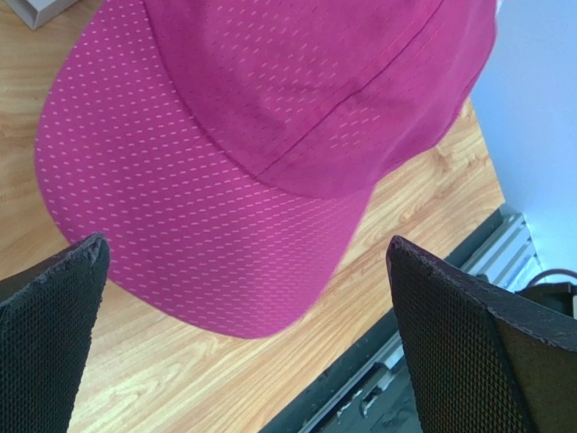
**Question:** how much distance between gripper fingers and the brim at pixel [214, 236]
Answer in a sentence.
**Answer:** Measured from the fingertips, the brim at pixel [214, 236] is 6.4 centimeters away.

